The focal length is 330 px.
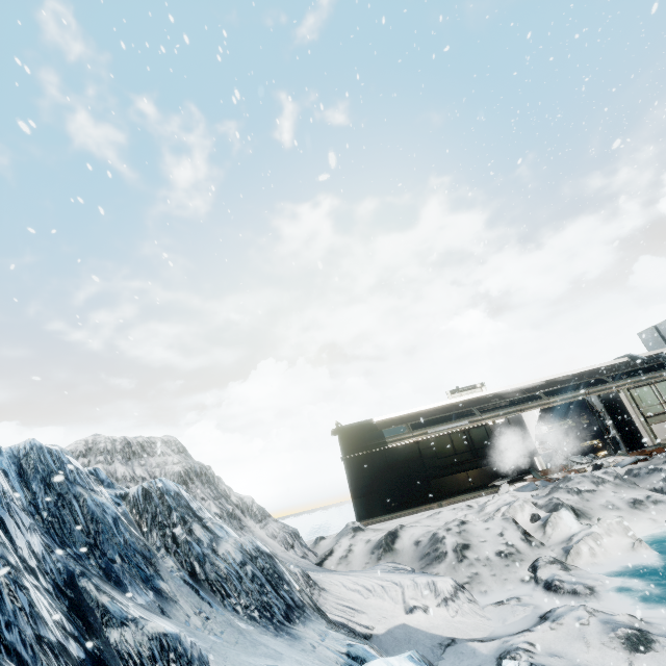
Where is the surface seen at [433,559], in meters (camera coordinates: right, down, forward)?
(2.73, 6.14, 9.04)

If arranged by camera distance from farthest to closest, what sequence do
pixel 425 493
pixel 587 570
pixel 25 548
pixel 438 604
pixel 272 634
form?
1. pixel 425 493
2. pixel 587 570
3. pixel 438 604
4. pixel 272 634
5. pixel 25 548

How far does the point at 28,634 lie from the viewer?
307cm

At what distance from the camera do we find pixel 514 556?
8.42 meters

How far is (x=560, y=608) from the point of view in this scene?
19.1ft

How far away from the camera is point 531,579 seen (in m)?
7.58

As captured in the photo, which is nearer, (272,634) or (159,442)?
(272,634)

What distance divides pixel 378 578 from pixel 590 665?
14.3ft

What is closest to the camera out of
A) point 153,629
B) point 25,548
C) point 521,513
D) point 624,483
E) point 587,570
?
point 153,629

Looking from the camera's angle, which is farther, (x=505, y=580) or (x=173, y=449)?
(x=173, y=449)

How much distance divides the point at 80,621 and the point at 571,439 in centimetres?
2811

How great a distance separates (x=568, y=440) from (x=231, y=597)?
85.5 ft

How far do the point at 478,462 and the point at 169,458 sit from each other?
42.8 ft

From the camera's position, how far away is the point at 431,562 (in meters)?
8.98

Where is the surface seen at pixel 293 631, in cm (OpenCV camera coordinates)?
(-55, 422, 471)

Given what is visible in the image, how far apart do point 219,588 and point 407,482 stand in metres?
11.9

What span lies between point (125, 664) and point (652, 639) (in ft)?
22.3

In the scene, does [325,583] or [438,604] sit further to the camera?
[325,583]

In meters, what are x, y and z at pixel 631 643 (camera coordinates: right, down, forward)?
(4.18, 4.35, 4.66)

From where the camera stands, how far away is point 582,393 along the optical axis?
16875 mm

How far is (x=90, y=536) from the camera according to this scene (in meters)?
4.99

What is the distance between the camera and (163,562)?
530 centimetres

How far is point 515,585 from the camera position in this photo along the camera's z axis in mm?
7582
